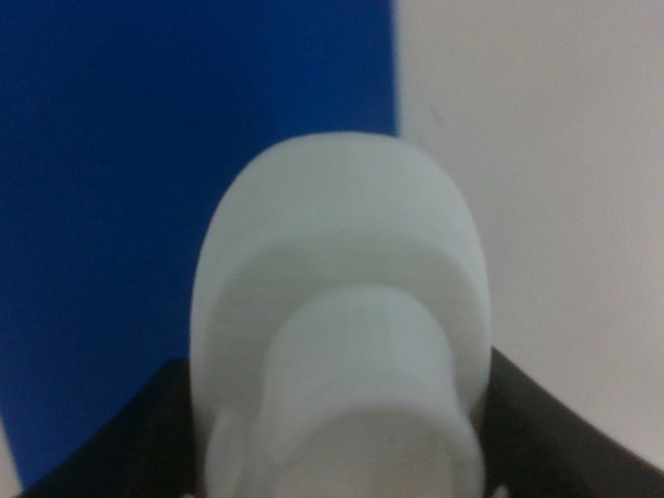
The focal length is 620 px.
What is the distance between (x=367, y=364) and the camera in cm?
9.0

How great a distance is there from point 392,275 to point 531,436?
3.5 cm

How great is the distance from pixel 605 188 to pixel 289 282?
0.096m

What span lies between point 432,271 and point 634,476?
0.153 feet

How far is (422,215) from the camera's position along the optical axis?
0.496ft

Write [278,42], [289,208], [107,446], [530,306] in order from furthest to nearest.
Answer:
[530,306], [278,42], [289,208], [107,446]

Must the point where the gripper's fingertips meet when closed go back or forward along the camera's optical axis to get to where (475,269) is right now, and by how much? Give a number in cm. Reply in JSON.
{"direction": "forward", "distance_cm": 4.4}

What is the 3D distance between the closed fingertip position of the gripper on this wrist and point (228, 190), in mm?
60

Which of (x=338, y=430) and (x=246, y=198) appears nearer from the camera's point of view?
(x=338, y=430)

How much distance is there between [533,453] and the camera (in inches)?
3.47

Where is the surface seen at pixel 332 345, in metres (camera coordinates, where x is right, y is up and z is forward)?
(0.000, -0.015, 0.094)

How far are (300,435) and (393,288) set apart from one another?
32 mm

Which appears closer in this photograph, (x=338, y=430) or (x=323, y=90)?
(x=338, y=430)

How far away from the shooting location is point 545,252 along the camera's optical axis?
0.165 m

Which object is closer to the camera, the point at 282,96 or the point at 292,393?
the point at 292,393

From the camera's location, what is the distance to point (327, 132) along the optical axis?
0.493ft

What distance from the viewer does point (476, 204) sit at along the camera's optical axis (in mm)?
160

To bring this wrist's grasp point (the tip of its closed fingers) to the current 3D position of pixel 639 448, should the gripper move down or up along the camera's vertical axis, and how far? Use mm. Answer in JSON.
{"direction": "down", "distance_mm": 30}

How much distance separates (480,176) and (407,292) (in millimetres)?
60

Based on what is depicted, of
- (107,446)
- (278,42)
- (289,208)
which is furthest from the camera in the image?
(278,42)

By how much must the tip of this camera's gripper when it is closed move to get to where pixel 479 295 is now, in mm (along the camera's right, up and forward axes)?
(37, 17, 46)

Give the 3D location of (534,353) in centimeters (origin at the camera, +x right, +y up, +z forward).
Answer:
(5.6, -2.9, 17.4)

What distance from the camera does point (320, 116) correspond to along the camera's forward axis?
149 millimetres

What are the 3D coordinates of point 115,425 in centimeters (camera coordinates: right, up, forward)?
(-3.2, -2.6, 9.1)

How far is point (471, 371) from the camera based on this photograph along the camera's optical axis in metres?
0.112

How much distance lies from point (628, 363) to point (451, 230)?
0.068 meters

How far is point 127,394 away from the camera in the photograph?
169 mm
